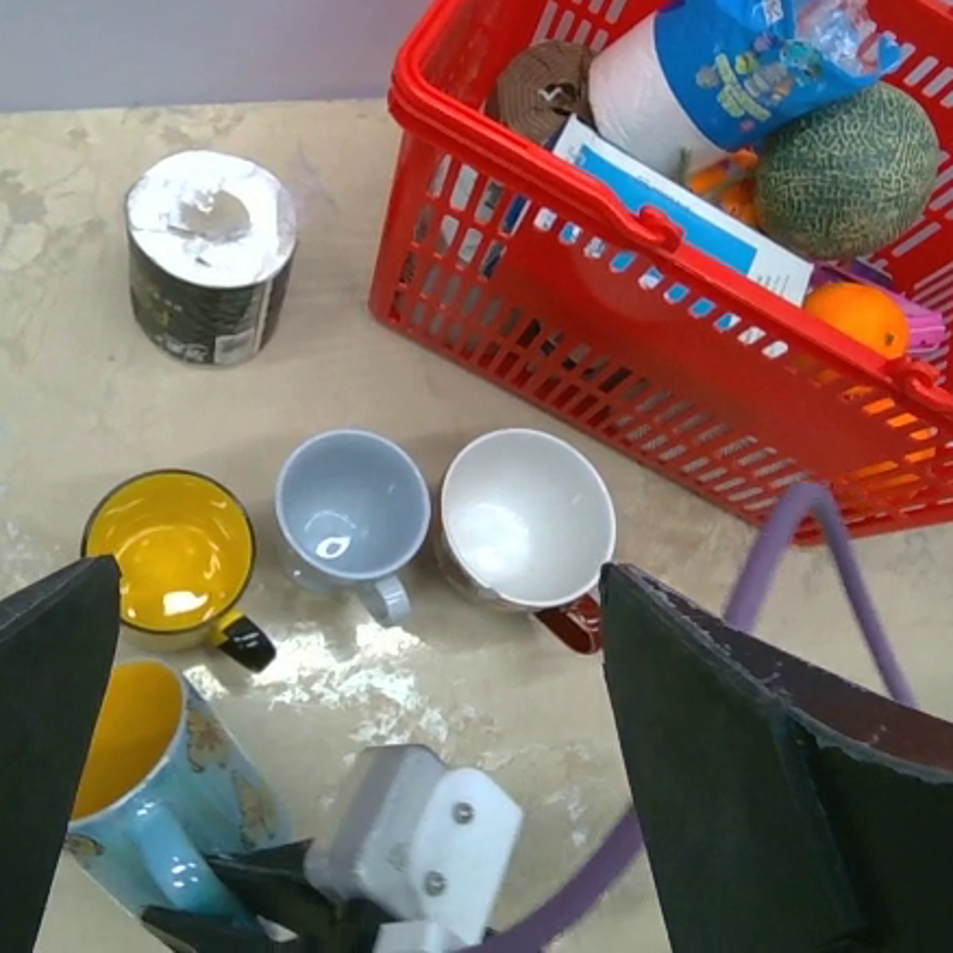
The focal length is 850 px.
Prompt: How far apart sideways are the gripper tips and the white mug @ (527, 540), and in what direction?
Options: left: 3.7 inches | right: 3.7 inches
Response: right: 3.7 inches

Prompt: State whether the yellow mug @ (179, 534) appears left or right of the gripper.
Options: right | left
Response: left

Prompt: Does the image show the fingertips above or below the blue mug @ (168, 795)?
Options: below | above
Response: above

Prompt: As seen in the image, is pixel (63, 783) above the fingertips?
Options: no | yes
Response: no

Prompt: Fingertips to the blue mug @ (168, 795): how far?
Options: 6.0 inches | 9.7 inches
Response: 9.7 inches

